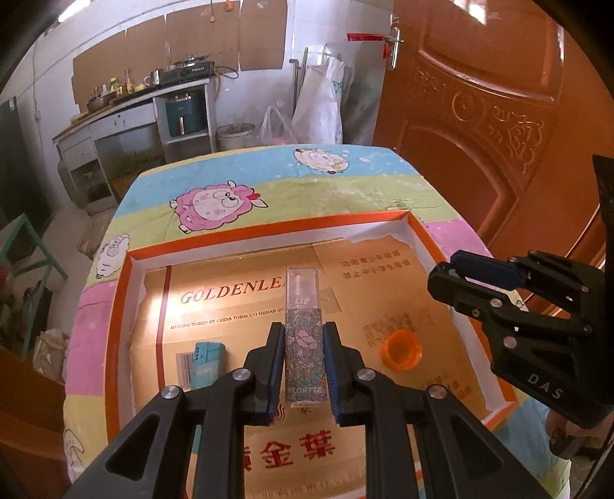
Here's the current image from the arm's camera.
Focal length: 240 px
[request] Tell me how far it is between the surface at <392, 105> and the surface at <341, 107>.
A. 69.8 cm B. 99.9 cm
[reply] A
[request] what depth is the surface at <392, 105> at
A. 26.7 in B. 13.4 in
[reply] A
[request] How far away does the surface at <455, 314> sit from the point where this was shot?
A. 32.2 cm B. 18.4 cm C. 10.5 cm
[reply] B
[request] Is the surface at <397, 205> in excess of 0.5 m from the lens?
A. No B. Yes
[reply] A
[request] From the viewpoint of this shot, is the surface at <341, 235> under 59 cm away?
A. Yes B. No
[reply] A
